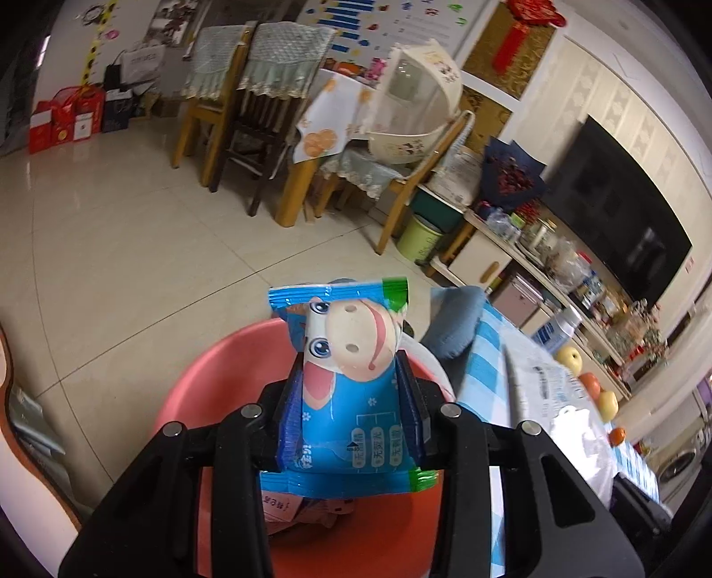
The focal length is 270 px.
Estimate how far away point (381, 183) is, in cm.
126.1
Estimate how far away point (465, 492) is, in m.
0.04
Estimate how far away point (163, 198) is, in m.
1.06
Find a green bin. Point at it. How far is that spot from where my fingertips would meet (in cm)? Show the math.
Where the fingertips would meet: at (351, 361), depth ≈ 13.1 cm
Green bin: at (421, 235), depth ≈ 150.7 cm
Ahead = object depth - fingertip depth = 150.7 - 13.1 = 137.6 cm
Right of the fingertips ≈ 39.8 cm
Down from the fingertips ≈ -34.8 cm
Straight-line distance = √(ahead² + right² + down²) = √(137.6² + 39.8² + (-34.8)²) = 147.4 cm
